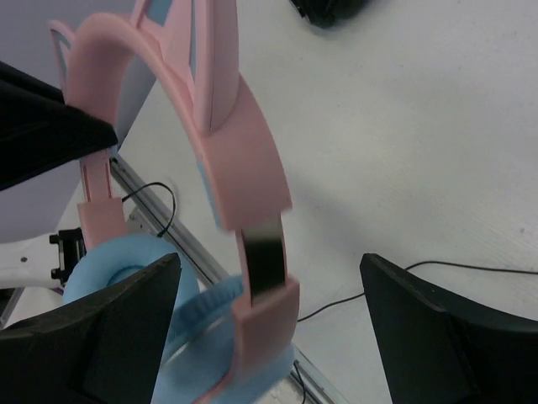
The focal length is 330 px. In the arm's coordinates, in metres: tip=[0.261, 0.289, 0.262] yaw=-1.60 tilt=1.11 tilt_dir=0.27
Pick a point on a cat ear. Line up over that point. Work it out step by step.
Cat ear: pixel (65, 33)
Spot straight below the gripper: (392, 261)
Error right in the image ≈ -0.089 m
Error up in the image ≈ 0.114 m
Image right, in the arm's axes = (cos(yaw), sin(yaw)) = (cos(-1.60), sin(-1.60)) = (-0.029, -1.000)
Image up, in the arm's axes = (-sin(yaw), cos(yaw)) = (1.000, -0.029)
Move = error right × image right + error up × image up = -0.089 × (-0.029, -1.000) + 0.114 × (1.000, -0.029) = (0.117, 0.086) m
New position = tip + move = (0.261, 0.289) + (0.117, 0.086) = (0.378, 0.375) m
Distance to move = √(0.117² + 0.086²) = 0.145 m
Lined up before the move (within 0.02 m)? 0.145 ≥ 0.02, so no
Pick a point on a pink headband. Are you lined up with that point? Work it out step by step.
Pink headband: pixel (187, 44)
Spot straight below the gripper: (392, 261)
Error right in the image ≈ 0.012 m (as if seen from straight overhead; perspective puts the point's pixel left of the landing spot)
Error up in the image ≈ 0.060 m
Image right, in the arm's axes = (cos(yaw), sin(yaw)) = (cos(-1.60), sin(-1.60)) = (-0.029, -1.000)
Image up, in the arm's axes = (-sin(yaw), cos(yaw)) = (1.000, -0.029)
Move = error right × image right + error up × image up = 0.012 × (-0.029, -1.000) + 0.060 × (1.000, -0.029) = (0.060, -0.014) m
New position = tip + move = (0.261, 0.289) + (0.060, -0.014) = (0.321, 0.275) m
Distance to move = √(0.060² + (-0.014)²) = 0.062 m
Lined up (within 0.02 m)? 0.062 ≥ 0.02, so no
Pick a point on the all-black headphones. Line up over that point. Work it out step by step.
All-black headphones: pixel (324, 13)
Spot straight below the gripper: (392, 261)
Error right in the image ≈ -0.050 m
Error up in the image ≈ 0.312 m
Image right, in the arm's axes = (cos(yaw), sin(yaw)) = (cos(-1.60), sin(-1.60)) = (-0.029, -1.000)
Image up, in the arm's axes = (-sin(yaw), cos(yaw)) = (1.000, -0.029)
Move = error right × image right + error up × image up = -0.050 × (-0.029, -1.000) + 0.312 × (1.000, -0.029) = (0.313, 0.041) m
New position = tip + move = (0.261, 0.289) + (0.313, 0.041) = (0.574, 0.330) m
Distance to move = √(0.313² + 0.041²) = 0.316 m
Lined up before the move (within 0.02 m)? 0.316 ≥ 0.02, so no
